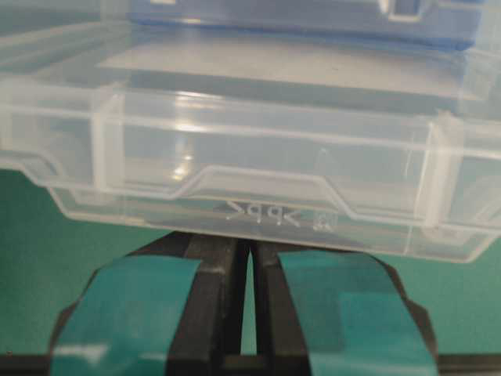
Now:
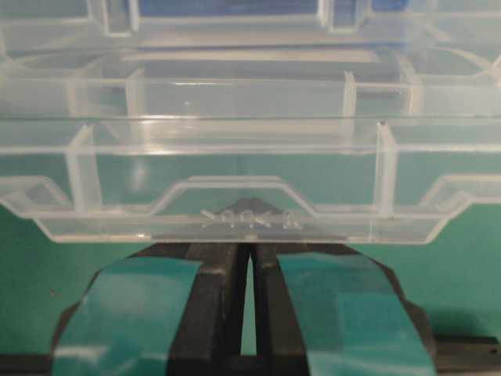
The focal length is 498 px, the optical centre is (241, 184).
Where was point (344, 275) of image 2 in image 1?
on the gripper
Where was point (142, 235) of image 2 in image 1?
moved
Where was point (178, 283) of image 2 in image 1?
moved
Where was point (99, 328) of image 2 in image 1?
on the gripper
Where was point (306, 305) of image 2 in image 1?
on the gripper
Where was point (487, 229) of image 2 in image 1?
out of view
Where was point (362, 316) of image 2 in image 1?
on the gripper
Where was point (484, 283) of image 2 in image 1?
out of view
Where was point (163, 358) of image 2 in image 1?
on the gripper
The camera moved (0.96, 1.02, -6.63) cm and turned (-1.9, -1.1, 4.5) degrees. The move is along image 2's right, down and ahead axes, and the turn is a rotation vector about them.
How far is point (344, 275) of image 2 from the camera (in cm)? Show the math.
Same point in image 1: it moves with the camera, so can't triangulate
Estimated depth ≈ 8.8 cm
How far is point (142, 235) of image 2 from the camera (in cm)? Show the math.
Same point in image 1: it moved, so can't triangulate
Estimated depth ≈ 10.6 cm
